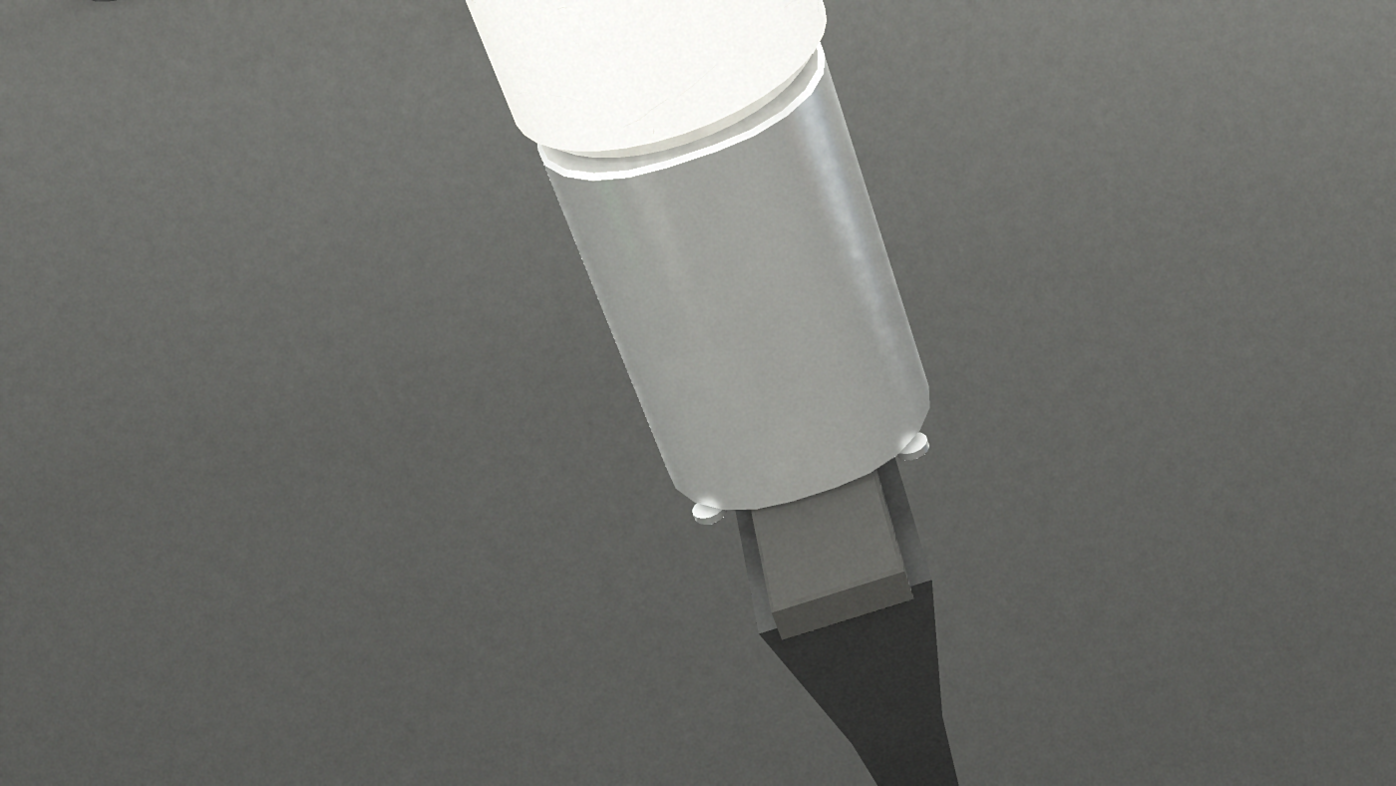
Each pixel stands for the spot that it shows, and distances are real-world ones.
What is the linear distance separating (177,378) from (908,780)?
876 millimetres

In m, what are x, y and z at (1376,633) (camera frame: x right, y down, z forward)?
(0.269, 0.095, 0.897)

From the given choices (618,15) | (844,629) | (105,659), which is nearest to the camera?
(618,15)

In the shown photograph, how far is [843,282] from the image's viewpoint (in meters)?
0.306

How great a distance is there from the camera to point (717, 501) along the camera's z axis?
324mm

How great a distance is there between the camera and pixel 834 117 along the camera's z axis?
0.301 meters

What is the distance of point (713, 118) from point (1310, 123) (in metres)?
1.374

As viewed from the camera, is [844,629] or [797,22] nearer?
[797,22]

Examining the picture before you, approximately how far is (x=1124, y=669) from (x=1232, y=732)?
0.188ft

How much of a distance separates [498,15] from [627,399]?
85.2cm

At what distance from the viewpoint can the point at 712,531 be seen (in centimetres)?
99.4

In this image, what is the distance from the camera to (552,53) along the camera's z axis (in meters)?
0.285

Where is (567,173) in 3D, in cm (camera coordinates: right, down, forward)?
(-1.7, -2.9, 29.7)

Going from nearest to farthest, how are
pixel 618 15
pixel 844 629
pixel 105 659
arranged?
pixel 618 15 < pixel 844 629 < pixel 105 659

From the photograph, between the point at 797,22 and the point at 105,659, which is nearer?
the point at 797,22

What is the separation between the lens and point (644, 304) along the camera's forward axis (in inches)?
11.99

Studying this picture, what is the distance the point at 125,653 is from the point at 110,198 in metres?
0.632

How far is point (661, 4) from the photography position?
27.9cm

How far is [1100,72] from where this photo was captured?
5.665 feet

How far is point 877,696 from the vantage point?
1.087 feet

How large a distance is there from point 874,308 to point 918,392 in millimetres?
19

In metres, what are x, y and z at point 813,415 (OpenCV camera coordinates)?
(0.016, 0.003, 0.313)
